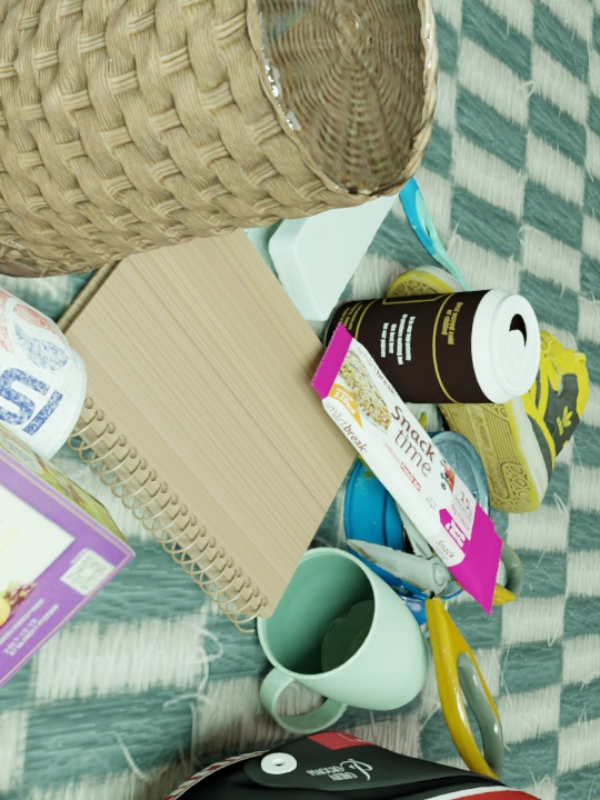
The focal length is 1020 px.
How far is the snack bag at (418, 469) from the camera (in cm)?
63.8
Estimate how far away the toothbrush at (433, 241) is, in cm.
78.2
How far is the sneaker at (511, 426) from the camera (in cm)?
78.0
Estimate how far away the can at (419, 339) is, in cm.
66.4
